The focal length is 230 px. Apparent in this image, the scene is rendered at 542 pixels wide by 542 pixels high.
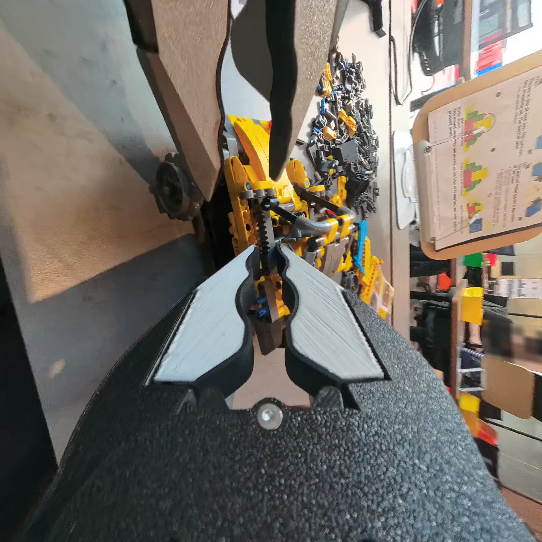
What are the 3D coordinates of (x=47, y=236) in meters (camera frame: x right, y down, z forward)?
(-0.114, -0.018, 0.115)

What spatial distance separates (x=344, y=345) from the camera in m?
0.073

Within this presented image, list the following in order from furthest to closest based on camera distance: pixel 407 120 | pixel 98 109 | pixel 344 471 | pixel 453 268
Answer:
pixel 453 268, pixel 407 120, pixel 98 109, pixel 344 471

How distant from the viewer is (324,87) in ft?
0.934

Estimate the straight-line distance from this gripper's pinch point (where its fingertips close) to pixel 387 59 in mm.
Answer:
572

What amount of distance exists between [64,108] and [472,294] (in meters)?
2.258

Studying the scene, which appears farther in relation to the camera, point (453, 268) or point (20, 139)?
point (453, 268)

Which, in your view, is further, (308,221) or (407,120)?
(407,120)

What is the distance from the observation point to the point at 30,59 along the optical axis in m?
0.109

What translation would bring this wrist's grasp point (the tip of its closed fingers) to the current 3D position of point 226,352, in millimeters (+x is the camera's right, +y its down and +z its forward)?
(-13, 39, -82)

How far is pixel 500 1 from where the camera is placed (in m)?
1.727

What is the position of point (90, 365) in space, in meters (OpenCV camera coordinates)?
(-0.103, 0.054, 0.130)

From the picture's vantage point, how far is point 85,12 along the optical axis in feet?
0.400

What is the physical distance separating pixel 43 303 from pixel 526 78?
654 millimetres

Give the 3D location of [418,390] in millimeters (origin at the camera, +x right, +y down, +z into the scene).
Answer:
(39, 32, 61)

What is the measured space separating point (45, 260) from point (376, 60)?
22.78 inches

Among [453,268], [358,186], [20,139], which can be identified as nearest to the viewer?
[20,139]

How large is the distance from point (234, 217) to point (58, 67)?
4.47 inches

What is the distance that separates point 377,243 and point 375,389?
451mm

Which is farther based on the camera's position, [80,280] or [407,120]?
[407,120]

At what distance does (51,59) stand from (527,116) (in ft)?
2.047

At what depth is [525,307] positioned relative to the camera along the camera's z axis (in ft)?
13.440

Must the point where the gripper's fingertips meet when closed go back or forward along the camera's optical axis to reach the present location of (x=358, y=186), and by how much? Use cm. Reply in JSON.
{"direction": "forward", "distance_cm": 17.7}

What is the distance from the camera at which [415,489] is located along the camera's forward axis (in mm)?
41

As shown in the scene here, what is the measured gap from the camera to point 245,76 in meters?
0.132

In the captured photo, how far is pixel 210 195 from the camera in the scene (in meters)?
0.123

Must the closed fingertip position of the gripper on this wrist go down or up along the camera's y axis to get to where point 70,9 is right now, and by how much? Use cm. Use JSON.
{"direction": "up", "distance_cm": 12.2}
